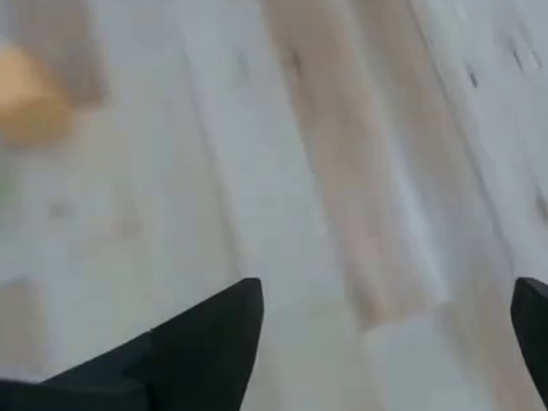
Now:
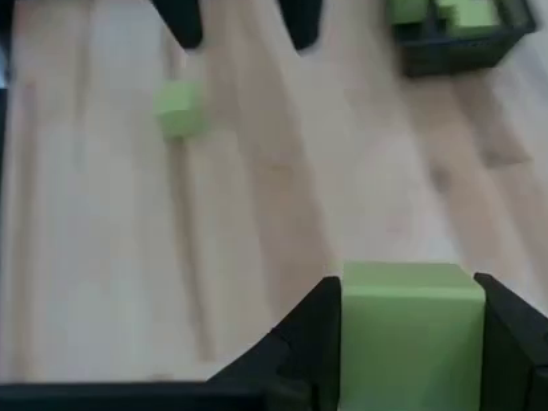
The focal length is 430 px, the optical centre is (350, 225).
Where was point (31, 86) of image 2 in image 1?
out of view
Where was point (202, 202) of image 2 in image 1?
out of view
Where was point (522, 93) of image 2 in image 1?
out of view
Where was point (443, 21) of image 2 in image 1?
out of view
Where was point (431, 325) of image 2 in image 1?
moved
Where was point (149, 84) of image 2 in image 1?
out of view
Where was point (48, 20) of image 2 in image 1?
out of view
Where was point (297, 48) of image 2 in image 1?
moved
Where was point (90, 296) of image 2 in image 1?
out of view
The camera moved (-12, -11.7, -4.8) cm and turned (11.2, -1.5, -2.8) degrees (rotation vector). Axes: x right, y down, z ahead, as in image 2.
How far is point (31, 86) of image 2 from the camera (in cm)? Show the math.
Match in image 1: out of view, so can't triangulate
Depth ~ 36.0 cm
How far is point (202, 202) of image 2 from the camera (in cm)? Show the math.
Match in image 1: out of view, so can't triangulate
Depth ~ 32.0 cm
